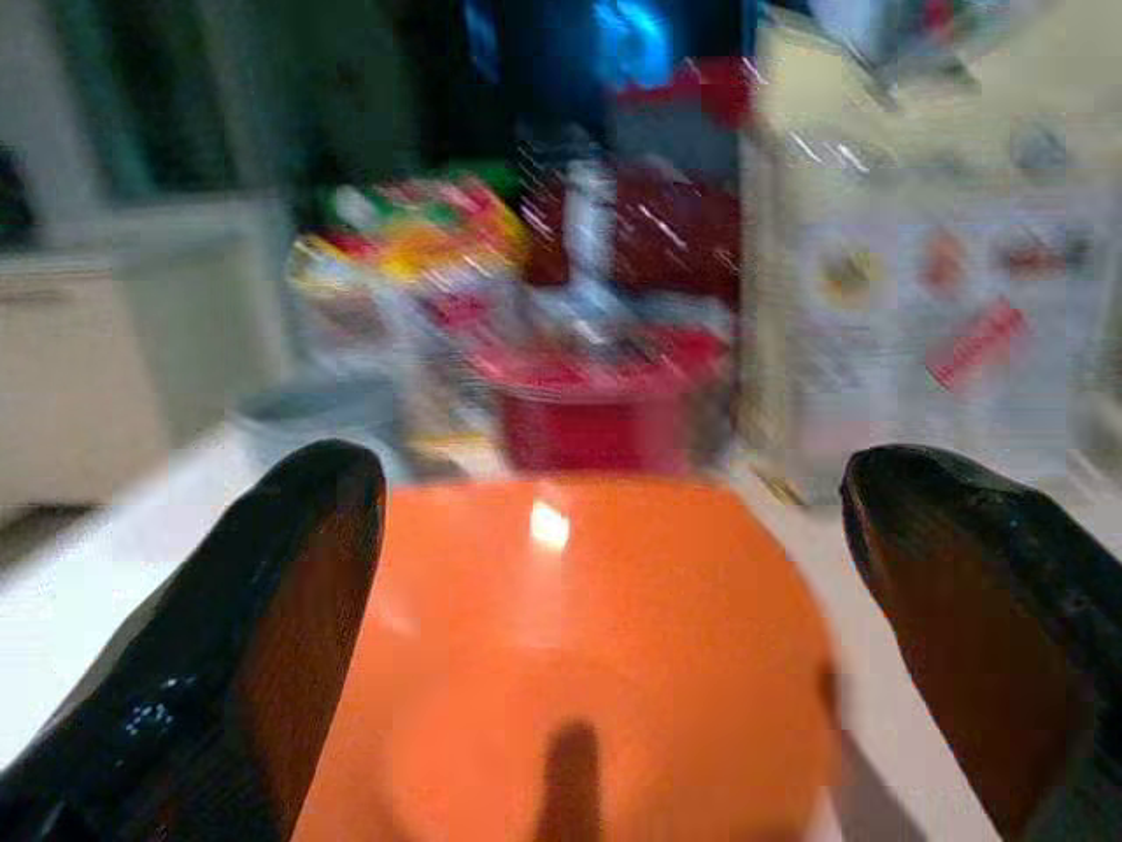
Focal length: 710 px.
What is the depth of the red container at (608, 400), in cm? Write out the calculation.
Actual size ≈ 9.5 cm
Opposite edges: (497, 400), (693, 400)
Size in the image = 693 − 497 = 196 px
Depth = focal length × actual size ÷ size in the image = 710 × 9.5 ÷ 196 = 34.4 cm
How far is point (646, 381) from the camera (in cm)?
31.8
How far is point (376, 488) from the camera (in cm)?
9.7
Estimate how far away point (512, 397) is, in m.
0.341
